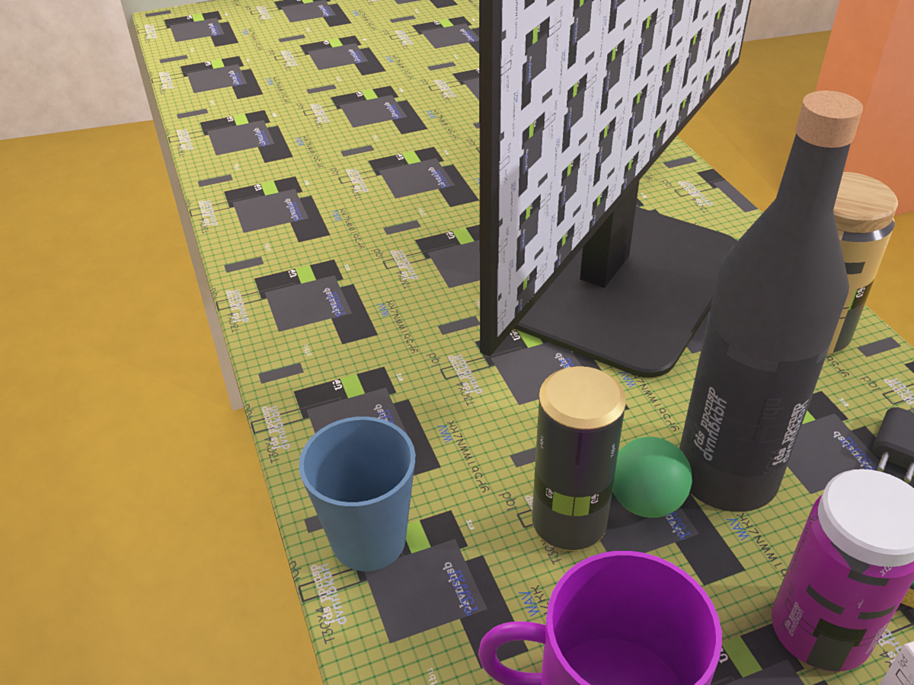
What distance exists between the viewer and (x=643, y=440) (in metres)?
0.633

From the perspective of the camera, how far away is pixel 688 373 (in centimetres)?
75.7

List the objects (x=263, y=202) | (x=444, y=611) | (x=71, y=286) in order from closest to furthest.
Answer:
(x=444, y=611) → (x=263, y=202) → (x=71, y=286)

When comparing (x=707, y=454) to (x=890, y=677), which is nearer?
(x=890, y=677)

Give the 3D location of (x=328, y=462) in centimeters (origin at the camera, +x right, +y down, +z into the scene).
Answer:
(-8.7, 8.1, 61.4)

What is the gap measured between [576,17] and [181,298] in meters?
1.791

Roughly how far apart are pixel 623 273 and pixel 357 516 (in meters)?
0.391

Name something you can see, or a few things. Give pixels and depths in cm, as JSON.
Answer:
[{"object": "charger", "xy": [896, 441], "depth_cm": 67.3}, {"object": "ball", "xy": [651, 477], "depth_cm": 61.3}]

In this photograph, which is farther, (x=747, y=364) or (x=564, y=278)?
(x=564, y=278)

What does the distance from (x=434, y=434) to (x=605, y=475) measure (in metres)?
0.175

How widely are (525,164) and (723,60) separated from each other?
16.43 inches

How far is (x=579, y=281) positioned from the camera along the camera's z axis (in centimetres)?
83.3

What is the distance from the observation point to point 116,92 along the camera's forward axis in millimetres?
2735

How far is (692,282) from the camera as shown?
828 mm

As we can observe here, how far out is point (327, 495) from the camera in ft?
2.042

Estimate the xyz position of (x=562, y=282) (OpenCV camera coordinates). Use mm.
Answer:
(97, -55, 832)

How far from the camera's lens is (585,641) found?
574 mm

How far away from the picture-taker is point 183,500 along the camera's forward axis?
1728 mm
